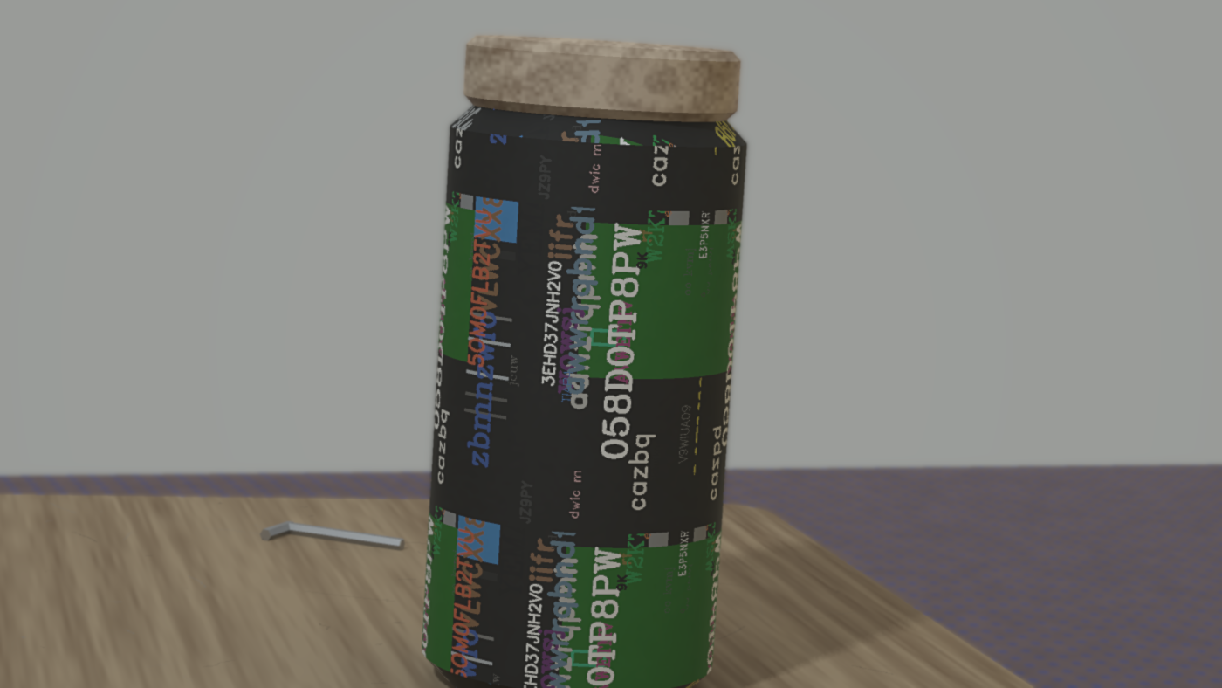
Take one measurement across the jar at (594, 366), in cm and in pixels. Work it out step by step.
Actual size ≈ 6.4 cm
Edges: (437, 358), (731, 374)
Size in the image = √((731 − 437)² + (374 − 358)²) = 294 px
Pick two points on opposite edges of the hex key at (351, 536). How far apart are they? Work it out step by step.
Actual size ≈ 3.9 cm
Edges: (262, 530), (403, 540)
Size in the image = √((403 − 262)² + (540 − 530)²) = 141 px
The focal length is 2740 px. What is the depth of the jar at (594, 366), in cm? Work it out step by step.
Distance = focal length × actual size / size in the image = 2740 × 6.4 / 294 = 59.6 cm
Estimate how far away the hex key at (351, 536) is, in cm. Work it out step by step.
Distance = focal length × actual size / size in the image = 2740 × 3.9 / 141 = 75.8 cm
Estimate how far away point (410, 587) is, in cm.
70.4
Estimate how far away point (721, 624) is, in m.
0.684
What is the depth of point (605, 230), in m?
0.573
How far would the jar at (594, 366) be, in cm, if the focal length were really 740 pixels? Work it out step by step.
Distance = focal length × actual size / size in the image = 740 × 6.4 / 294 = 16.1 cm
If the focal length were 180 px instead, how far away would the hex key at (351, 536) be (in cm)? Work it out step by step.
Distance = focal length × actual size / size in the image = 180 × 3.9 / 141 = 5.0 cm
